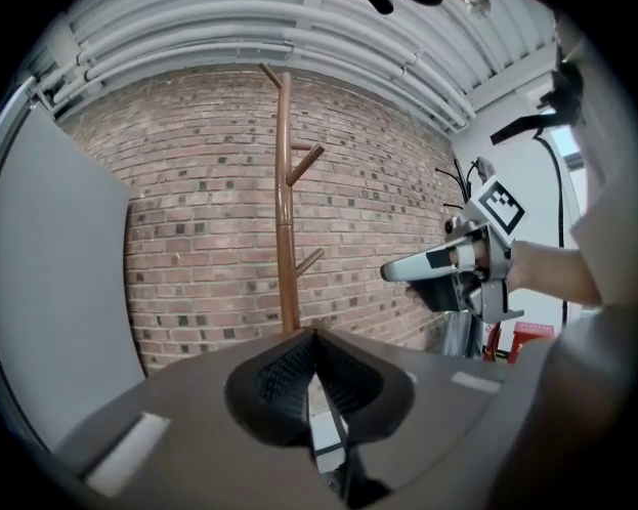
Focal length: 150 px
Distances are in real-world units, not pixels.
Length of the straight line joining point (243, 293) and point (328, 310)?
35.5 cm
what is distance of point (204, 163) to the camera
49.9 cm
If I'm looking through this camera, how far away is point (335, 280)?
66.2 cm
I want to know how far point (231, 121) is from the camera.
54.0 cm
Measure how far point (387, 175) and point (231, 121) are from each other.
88.6 cm
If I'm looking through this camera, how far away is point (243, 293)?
53.4 cm
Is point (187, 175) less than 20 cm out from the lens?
no
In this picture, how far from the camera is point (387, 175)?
82.0 cm
